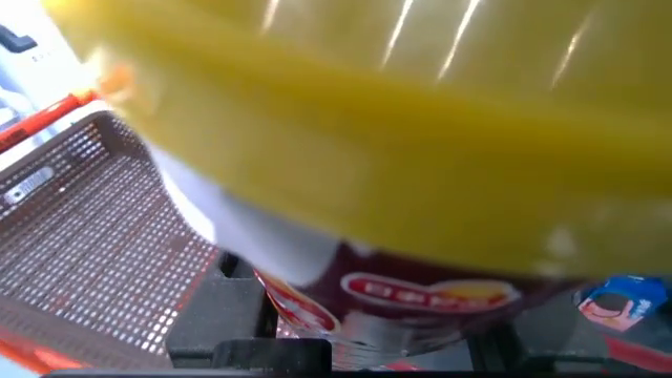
Operator: From the camera, how far is the spot at (143, 347)?
Robot: 0.397 m
Operator: Quick one: depth of the spot at (69, 113)?
Robot: 0.568 m
Operator: How long would a straight line from the spot at (137, 309) to the spot at (69, 113) be?
Robot: 0.367 m
Operator: I'd like to know the distance between the spot at (137, 297) and the spot at (143, 347).
Robot: 0.071 m
Operator: The spot at (209, 252): less than 0.3 m from camera?
Robot: no
Operator: how far between the spot at (209, 252) and the spot at (112, 347)
Robot: 0.155 m
Operator: Please tell me the depth of the spot at (137, 309) as seen from the camera.
Robot: 0.431 m
